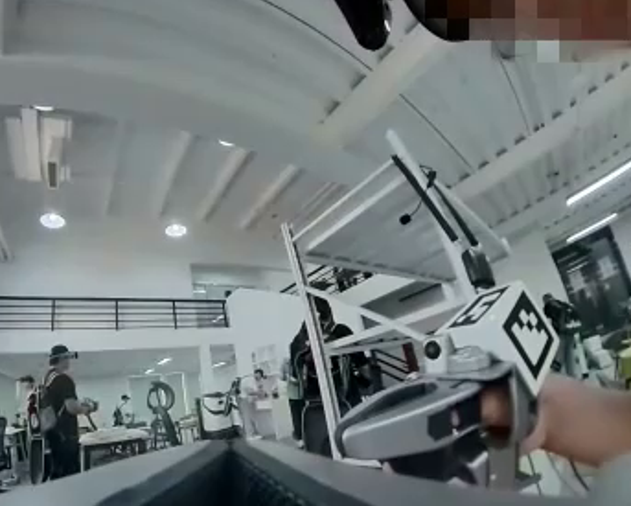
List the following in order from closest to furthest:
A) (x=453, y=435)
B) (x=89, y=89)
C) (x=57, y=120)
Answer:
1. (x=453, y=435)
2. (x=89, y=89)
3. (x=57, y=120)

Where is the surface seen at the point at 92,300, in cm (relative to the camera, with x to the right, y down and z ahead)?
(-507.4, 97.8, 496.9)

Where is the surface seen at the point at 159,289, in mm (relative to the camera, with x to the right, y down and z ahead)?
(-3986, 879, 6333)

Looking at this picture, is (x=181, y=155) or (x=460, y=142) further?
(x=181, y=155)

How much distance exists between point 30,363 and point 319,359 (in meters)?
7.347

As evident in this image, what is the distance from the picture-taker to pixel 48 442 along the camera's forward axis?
1.217 metres

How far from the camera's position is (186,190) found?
668.6 cm

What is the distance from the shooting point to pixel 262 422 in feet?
16.351

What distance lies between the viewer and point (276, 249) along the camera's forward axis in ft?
31.708

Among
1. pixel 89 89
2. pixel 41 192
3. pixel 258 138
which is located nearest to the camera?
pixel 89 89

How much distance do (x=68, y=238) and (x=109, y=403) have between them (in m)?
4.554

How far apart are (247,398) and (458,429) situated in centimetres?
606.5

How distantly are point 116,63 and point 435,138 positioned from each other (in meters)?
2.444

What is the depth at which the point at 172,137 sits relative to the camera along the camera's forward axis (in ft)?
16.789

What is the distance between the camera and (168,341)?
5.873 m

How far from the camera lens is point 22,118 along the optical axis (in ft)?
8.522

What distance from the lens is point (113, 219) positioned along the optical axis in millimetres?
6190

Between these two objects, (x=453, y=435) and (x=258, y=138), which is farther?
(x=258, y=138)

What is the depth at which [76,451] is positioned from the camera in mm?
1381

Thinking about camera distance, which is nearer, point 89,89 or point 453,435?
point 453,435

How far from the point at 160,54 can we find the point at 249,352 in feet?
19.904

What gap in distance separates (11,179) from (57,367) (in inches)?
194.43

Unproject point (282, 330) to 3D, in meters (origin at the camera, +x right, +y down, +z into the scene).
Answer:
(-0.657, 1.633, 5.747)
